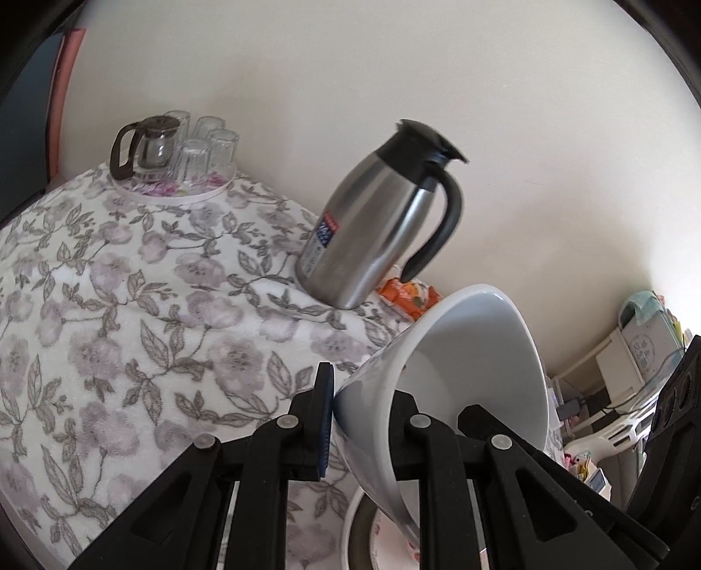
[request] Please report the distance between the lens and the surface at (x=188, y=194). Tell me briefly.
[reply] The distance from the camera to the surface at (x=188, y=194) is 37.1 cm.
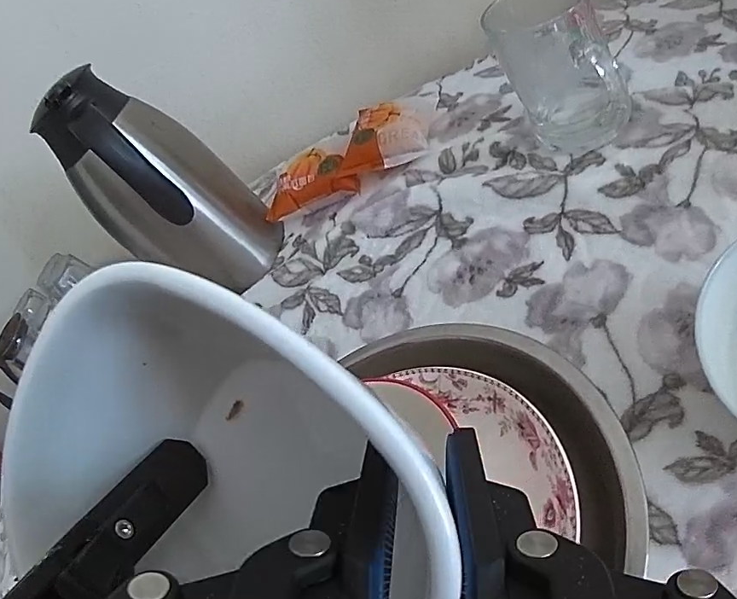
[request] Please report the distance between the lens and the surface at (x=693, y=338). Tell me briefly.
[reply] The distance from the camera to the surface at (x=693, y=338) is 24.0 cm.
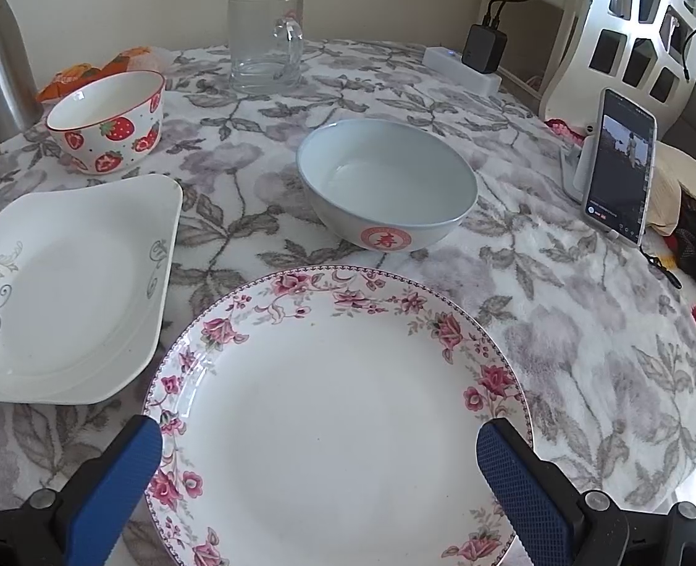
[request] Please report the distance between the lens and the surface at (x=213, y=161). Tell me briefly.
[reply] The distance from the camera to the surface at (x=213, y=161) is 29.2 cm.
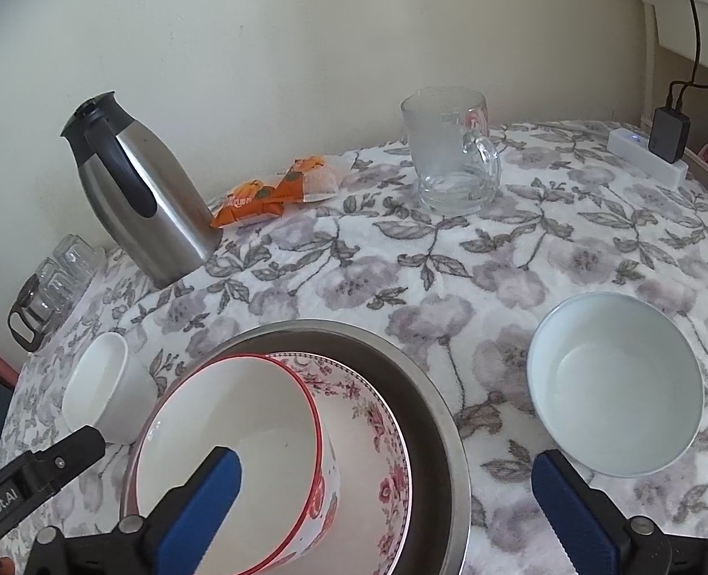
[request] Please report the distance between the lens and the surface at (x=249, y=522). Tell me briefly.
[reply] The distance from the camera to the surface at (x=249, y=522) is 17.2 cm.
